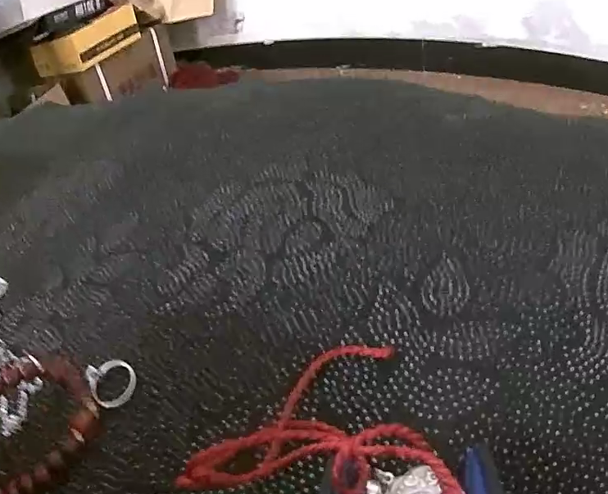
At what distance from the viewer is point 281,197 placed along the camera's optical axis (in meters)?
0.236

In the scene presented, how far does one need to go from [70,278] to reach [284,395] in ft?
0.456

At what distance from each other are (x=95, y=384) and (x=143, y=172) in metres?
0.151

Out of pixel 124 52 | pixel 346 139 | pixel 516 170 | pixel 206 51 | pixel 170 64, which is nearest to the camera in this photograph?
pixel 516 170

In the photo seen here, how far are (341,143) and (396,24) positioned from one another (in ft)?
4.248

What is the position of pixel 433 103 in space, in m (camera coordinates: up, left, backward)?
(0.088, -0.073, -0.285)

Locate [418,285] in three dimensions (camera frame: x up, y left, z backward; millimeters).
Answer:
(-14, -41, -177)

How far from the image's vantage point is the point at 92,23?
1204 mm

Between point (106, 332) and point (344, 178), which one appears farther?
point (344, 178)

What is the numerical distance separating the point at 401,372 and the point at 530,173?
12.7 centimetres

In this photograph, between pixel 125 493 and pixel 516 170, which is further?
pixel 516 170

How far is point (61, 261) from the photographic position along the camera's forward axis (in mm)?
243

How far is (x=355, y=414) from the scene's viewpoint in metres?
0.143

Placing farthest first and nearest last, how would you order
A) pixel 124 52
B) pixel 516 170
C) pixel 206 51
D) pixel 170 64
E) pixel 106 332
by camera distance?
pixel 206 51, pixel 170 64, pixel 124 52, pixel 516 170, pixel 106 332

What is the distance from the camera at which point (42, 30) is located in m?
1.103

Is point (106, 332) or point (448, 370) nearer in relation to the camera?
point (448, 370)

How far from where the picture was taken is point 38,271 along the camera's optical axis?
0.796 ft

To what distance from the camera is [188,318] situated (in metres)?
0.189

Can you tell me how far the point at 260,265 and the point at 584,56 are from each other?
4.424 ft

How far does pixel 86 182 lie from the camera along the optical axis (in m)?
0.303

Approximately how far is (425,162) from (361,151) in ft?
0.114

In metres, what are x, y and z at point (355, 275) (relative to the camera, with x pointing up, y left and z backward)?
(-0.011, -0.019, -0.187)

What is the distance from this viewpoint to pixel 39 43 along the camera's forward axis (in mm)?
1230
